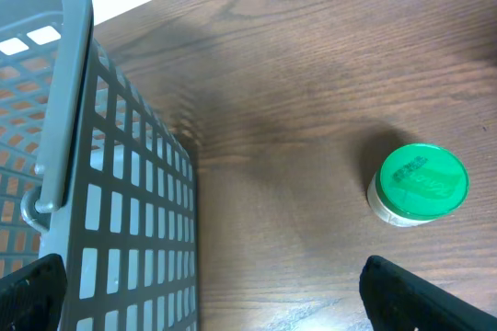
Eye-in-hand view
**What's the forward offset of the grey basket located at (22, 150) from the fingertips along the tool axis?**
Roughly 11.5 in.

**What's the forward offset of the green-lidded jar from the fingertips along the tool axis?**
Roughly 5.7 in.

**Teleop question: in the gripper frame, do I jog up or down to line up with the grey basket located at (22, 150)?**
Move the gripper down.

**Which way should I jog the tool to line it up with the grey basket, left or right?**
I'd say left.

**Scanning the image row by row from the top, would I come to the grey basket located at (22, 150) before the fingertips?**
Yes.

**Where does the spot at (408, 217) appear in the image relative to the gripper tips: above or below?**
The spot at (408, 217) appears above the gripper tips in the image.

